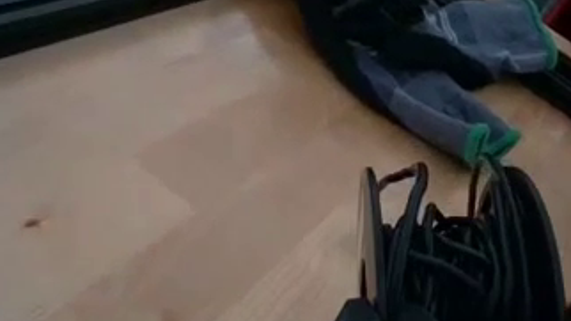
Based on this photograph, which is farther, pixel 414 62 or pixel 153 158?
pixel 414 62

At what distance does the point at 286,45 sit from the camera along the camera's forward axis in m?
0.417

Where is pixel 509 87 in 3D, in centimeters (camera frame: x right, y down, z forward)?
(19.9, -6.4, 50.0)

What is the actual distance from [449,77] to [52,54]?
261mm

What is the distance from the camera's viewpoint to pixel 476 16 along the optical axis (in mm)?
491

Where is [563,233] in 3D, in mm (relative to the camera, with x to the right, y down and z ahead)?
(187, 48, 367)

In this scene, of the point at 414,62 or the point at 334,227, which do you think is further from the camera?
the point at 414,62

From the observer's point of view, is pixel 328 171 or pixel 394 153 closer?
pixel 328 171

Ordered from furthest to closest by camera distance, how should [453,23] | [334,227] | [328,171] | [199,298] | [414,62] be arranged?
[453,23]
[414,62]
[328,171]
[334,227]
[199,298]

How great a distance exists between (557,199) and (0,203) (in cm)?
34.7

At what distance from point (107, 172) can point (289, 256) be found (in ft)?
0.304

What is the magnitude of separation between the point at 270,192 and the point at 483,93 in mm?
255

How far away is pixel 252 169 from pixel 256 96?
65 millimetres

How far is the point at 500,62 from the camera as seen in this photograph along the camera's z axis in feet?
1.546

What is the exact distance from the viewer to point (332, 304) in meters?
0.260

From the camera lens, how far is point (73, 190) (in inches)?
10.26

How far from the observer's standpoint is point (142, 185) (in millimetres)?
276

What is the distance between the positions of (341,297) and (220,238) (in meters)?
0.063

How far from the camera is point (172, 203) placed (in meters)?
0.274

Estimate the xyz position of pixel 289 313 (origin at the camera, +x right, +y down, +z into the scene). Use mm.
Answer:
(2, 67, 249)

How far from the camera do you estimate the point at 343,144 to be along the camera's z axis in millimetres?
354

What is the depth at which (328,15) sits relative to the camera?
0.419 metres

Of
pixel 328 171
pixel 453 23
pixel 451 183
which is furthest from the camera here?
pixel 453 23
